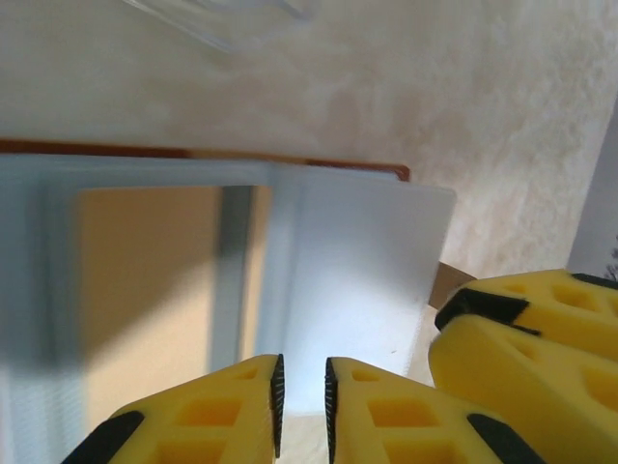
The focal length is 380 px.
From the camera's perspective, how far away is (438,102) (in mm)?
193

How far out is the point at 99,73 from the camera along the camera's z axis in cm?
9.1

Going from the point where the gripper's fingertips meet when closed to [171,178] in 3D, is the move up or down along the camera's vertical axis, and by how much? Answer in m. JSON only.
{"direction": "up", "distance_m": 0.049}

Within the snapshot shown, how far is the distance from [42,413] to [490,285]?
11.7cm

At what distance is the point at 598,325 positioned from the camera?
0.09m

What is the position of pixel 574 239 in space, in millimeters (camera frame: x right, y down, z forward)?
(372, 5, 515)

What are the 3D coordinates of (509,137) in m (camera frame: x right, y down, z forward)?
(0.147, -0.069, 0.267)

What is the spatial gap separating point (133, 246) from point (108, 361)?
1.24 inches

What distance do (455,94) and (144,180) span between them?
0.17 meters

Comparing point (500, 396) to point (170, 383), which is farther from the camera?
point (170, 383)

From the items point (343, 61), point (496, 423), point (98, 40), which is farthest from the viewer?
point (343, 61)

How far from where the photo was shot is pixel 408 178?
0.637 feet

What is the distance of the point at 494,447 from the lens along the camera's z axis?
54 mm

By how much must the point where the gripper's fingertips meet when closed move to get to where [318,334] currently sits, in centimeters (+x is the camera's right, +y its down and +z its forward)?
(0.5, 0.4, 5.4)

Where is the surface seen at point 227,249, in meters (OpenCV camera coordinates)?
(-0.022, 0.004, 0.113)

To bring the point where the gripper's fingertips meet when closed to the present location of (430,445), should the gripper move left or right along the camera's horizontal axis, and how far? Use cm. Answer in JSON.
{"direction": "right", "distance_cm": 1.9}

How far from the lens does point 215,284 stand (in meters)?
0.11

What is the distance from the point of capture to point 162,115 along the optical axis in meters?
0.10

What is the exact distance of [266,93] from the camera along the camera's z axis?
0.12m

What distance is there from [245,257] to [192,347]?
3.1 cm

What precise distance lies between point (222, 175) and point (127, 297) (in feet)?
0.13

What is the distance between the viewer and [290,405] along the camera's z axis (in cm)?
15.3

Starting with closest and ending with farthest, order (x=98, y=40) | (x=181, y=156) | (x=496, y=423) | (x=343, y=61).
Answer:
(x=496, y=423)
(x=98, y=40)
(x=181, y=156)
(x=343, y=61)

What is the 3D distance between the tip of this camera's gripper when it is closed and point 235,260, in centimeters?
4.1

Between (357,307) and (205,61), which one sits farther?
(357,307)

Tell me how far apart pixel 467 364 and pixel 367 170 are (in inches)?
4.22

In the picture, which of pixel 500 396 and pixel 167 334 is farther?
pixel 167 334
